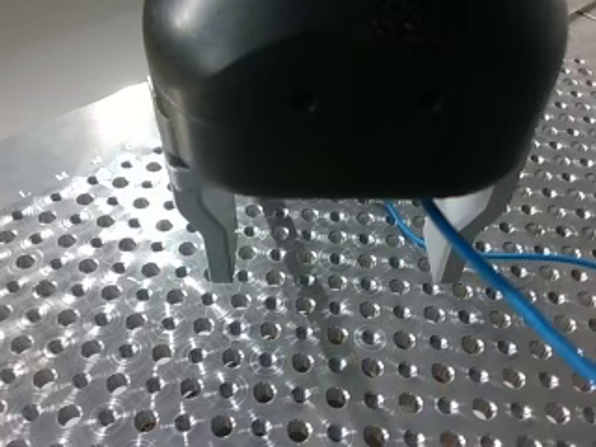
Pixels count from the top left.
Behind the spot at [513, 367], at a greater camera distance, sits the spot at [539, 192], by 7.5 cm.
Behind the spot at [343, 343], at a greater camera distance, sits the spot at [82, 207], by 4.8 cm.
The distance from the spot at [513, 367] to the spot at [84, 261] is 19.3 cm.
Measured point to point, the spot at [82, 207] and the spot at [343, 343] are 14.8 cm apart.
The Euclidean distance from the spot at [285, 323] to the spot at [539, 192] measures 16.0 cm.
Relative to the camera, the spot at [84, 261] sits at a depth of 26.0 cm.
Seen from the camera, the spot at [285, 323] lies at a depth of 24.2 cm.
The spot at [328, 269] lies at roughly 26.3 cm from the camera.
